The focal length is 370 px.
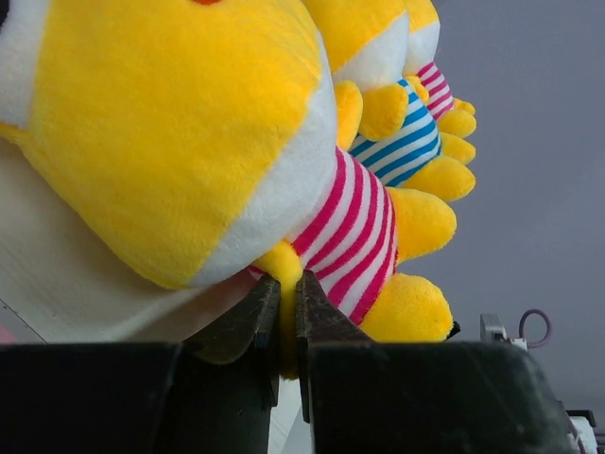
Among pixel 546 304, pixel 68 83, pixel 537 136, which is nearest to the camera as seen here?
pixel 68 83

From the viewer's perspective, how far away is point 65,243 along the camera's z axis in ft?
0.398

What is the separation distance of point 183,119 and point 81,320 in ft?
0.243

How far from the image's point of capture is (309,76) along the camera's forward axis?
110 millimetres

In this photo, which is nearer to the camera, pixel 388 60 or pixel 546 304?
pixel 388 60

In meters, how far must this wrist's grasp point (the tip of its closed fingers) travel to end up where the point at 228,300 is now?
0.034

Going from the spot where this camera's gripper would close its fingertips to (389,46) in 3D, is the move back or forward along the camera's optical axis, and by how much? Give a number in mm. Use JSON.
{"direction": "forward", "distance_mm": 80}

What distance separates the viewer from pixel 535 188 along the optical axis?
771mm

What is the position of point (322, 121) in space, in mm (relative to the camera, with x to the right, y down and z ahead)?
(5, -34, 114)

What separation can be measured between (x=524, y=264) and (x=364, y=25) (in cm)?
78.2

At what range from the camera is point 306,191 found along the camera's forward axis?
121 millimetres

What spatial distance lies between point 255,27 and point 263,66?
0.013 metres

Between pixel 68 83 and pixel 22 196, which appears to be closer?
pixel 68 83

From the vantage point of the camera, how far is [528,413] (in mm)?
30

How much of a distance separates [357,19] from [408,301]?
0.166 metres

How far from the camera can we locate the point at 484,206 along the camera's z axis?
835 mm

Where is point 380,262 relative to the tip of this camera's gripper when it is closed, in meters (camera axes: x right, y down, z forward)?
(0.037, -0.004, 0.005)

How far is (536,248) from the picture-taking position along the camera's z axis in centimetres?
79.8

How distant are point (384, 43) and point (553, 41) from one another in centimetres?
67.8

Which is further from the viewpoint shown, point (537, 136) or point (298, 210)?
point (537, 136)

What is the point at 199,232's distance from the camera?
0.105 metres

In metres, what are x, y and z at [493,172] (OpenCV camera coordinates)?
(0.414, -0.131, 0.807)

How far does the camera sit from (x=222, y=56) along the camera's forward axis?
0.098m

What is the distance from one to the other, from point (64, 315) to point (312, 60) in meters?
0.111

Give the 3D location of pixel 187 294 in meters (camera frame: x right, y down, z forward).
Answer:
(-0.048, 0.025, 0.151)

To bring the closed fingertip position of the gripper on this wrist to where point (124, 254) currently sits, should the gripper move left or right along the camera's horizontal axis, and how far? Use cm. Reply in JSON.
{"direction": "left", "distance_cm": 4.8}

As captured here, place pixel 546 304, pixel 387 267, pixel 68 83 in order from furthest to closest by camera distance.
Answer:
pixel 546 304
pixel 387 267
pixel 68 83
